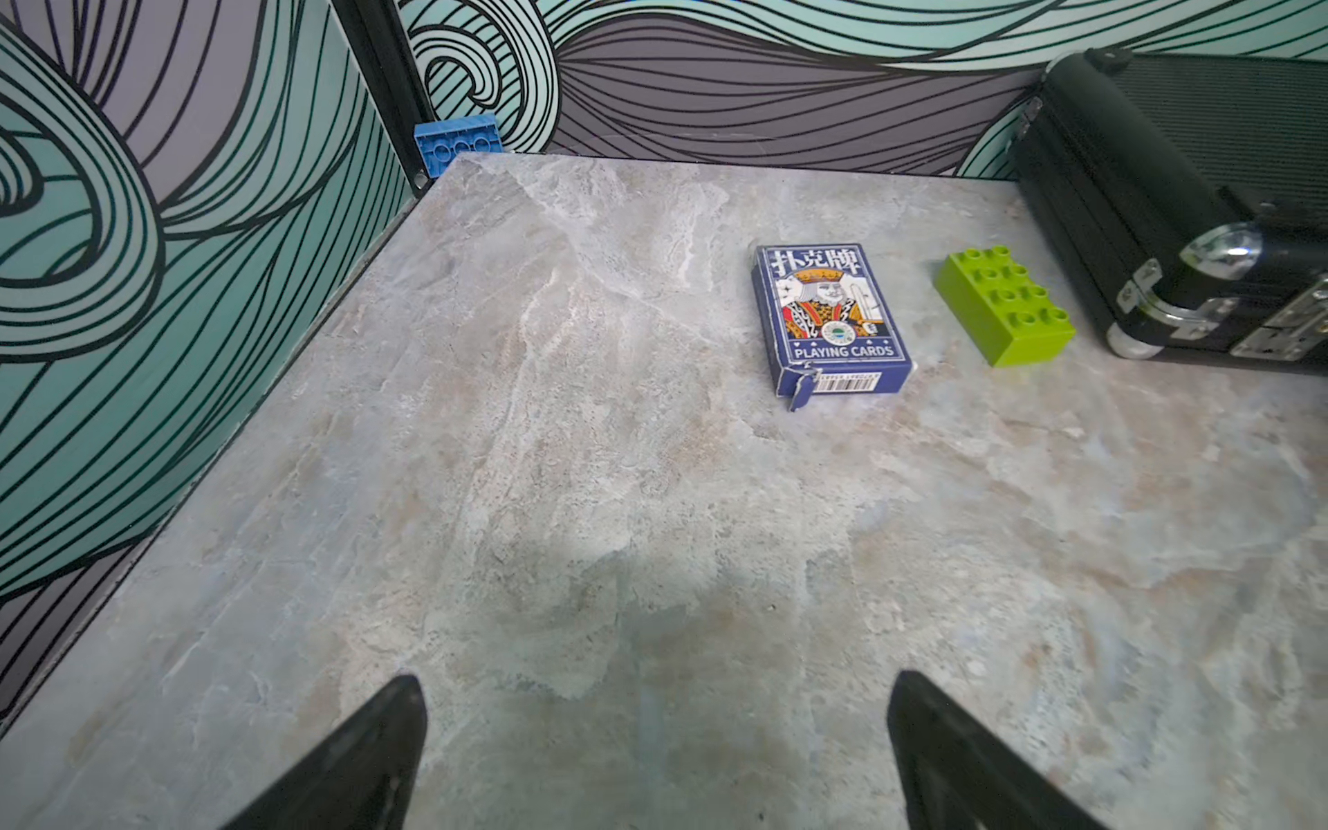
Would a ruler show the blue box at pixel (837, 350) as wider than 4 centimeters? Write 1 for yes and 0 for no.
1
